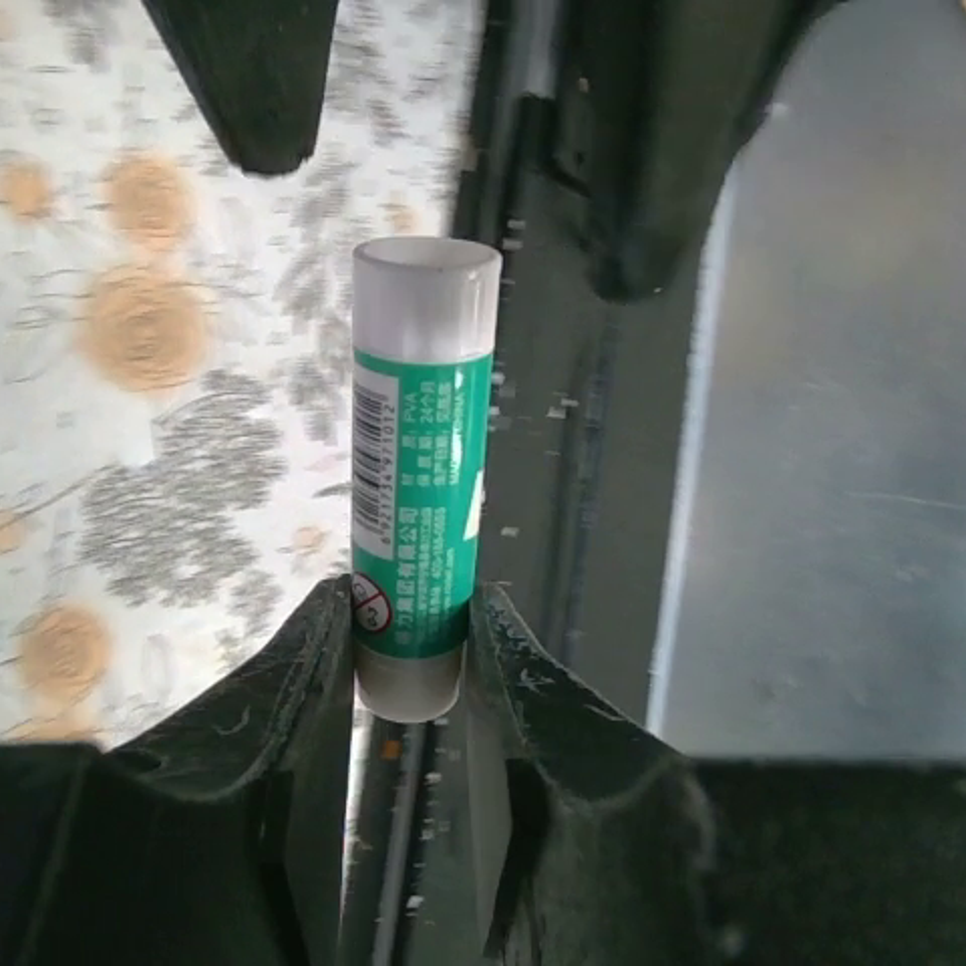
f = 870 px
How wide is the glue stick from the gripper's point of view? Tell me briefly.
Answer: Looks like 0.7 in.
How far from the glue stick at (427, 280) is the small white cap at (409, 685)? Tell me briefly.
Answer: About 2.5 in.
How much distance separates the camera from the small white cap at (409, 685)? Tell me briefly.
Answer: It's 5.3 in away.
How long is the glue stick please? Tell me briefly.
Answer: 2.9 in end to end.
